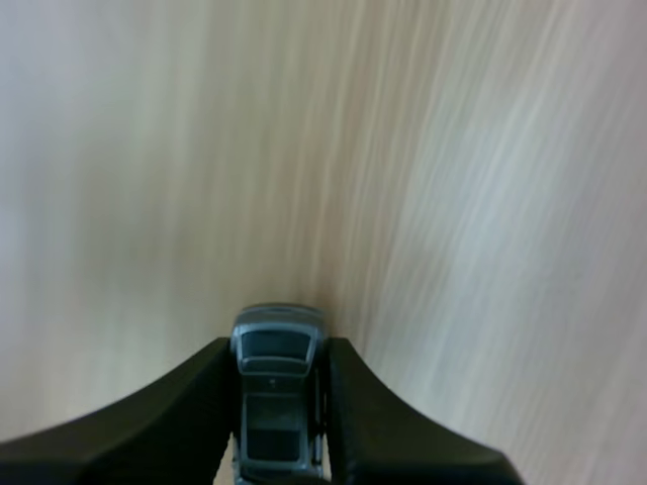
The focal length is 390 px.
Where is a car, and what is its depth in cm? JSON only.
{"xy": [277, 344], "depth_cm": 10.2}
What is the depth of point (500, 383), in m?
0.131
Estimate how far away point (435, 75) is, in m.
0.106
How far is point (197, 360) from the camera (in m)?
0.098
